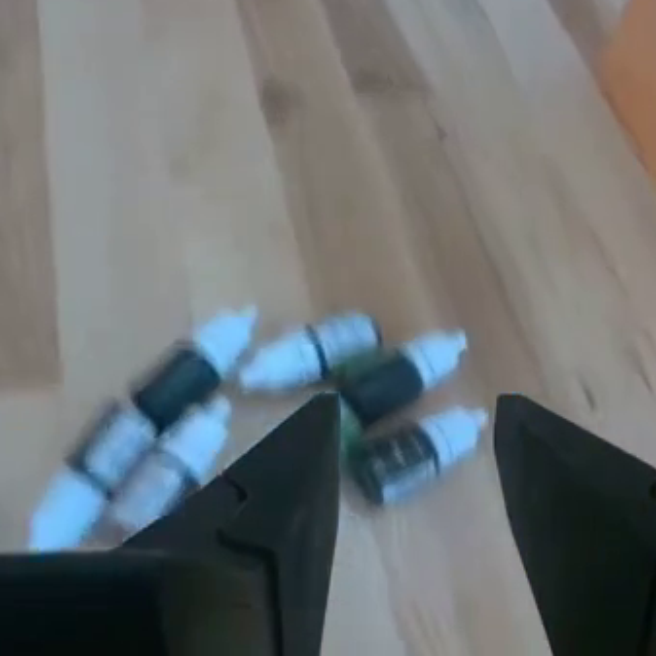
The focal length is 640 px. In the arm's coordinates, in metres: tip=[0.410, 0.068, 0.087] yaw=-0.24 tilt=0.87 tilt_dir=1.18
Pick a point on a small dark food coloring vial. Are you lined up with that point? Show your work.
Small dark food coloring vial: pixel (405, 458)
Spot straight below the gripper: (331, 523)
Error right in the image ≈ 0.020 m
Error up in the image ≈ 0.017 m
Image right, in the arm's axes = (cos(yaw), sin(yaw)) = (cos(-0.24), sin(-0.24)) = (0.971, -0.238)
Image up, in the arm's axes = (-sin(yaw), cos(yaw)) = (0.238, 0.971)
Move = error right * image right + error up * image up = 0.020 * (0.971, -0.238) + 0.017 * (0.238, 0.971) = (0.023, 0.012) m
New position = tip + move = (0.410, 0.068) + (0.023, 0.012) = (0.433, 0.080) m
Distance to move = sqrt(0.023^2 + 0.012^2) = 0.026 m
Lined up (within 0.02 m)? 0.026 >= 0.02, so no
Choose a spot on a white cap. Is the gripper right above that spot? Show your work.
White cap: pixel (437, 351)
Spot straight below the gripper: (331, 523)
Error right in the image ≈ 0.033 m
Error up in the image ≈ 0.055 m
Image right, in the arm's axes = (cos(yaw), sin(yaw)) = (cos(-0.24), sin(-0.24)) = (0.971, -0.238)
Image up, in the arm's axes = (-sin(yaw), cos(yaw)) = (0.238, 0.971)
Move = error right * image right + error up * image up = 0.033 * (0.971, -0.238) + 0.055 * (0.238, 0.971) = (0.045, 0.046) m
New position = tip + move = (0.410, 0.068) + (0.045, 0.046) = (0.455, 0.114) m
Distance to move = sqrt(0.045^2 + 0.046^2) = 0.064 m
Lined up (within 0.02 m)? 0.064 >= 0.02, so no
